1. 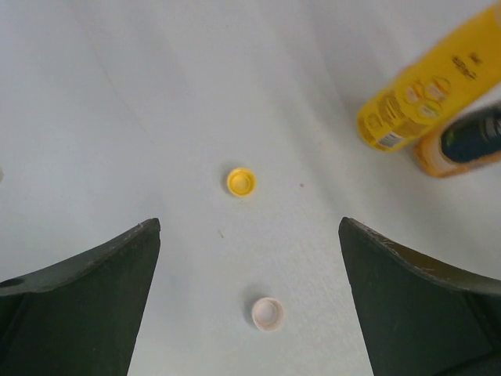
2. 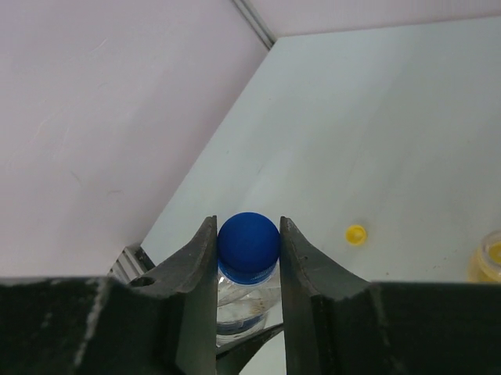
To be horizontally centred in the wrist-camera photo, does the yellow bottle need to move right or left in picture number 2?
Left
